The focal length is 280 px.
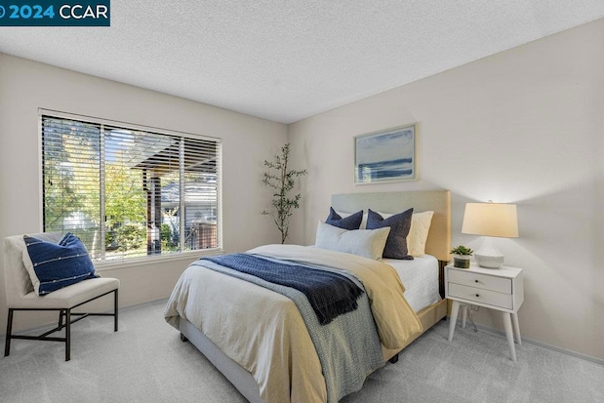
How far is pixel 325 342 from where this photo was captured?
1.52m

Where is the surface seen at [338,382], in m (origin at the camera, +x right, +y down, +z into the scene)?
(0.20, 0.99, 1.52)

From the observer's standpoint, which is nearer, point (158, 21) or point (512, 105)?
point (158, 21)

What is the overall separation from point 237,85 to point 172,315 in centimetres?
251

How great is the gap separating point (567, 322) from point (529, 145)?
147 centimetres

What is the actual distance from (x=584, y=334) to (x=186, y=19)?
3886mm

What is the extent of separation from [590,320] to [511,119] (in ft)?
5.65

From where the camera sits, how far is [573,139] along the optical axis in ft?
7.32

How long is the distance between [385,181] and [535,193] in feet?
4.69

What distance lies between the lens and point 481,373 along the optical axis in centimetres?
196

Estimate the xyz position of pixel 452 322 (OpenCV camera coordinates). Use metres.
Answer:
(1.31, 1.06, 2.44)

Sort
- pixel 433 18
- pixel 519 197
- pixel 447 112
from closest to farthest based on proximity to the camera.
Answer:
1. pixel 433 18
2. pixel 519 197
3. pixel 447 112

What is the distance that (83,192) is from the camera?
298 centimetres

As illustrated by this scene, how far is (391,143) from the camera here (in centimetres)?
338

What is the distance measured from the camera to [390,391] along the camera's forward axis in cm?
176

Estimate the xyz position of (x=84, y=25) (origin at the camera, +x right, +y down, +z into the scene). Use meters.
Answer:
(-1.68, -1.36, 2.16)

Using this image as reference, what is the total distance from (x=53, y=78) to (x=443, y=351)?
4.39 metres

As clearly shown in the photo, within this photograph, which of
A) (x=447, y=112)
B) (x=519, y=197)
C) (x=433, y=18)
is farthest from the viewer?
(x=447, y=112)

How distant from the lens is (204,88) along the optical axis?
10.9 ft

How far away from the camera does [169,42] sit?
93.8 inches

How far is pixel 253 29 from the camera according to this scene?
2.23 meters

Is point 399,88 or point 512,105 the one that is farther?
point 399,88
